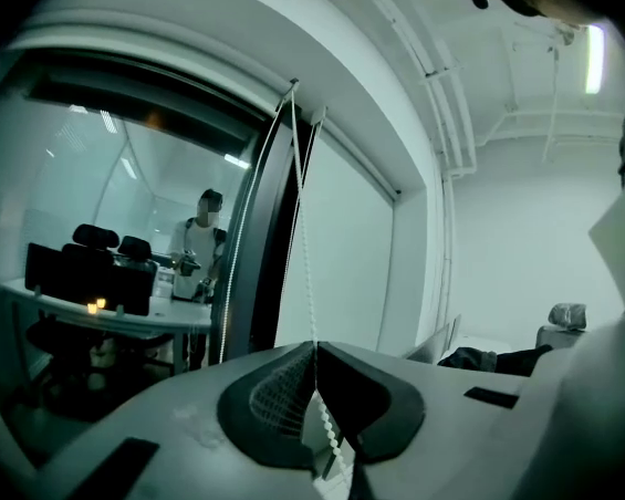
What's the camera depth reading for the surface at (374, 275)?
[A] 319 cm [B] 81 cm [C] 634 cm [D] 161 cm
[B]
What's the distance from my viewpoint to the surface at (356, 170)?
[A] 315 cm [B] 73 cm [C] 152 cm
[B]
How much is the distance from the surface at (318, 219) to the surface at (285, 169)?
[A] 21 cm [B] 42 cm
[A]
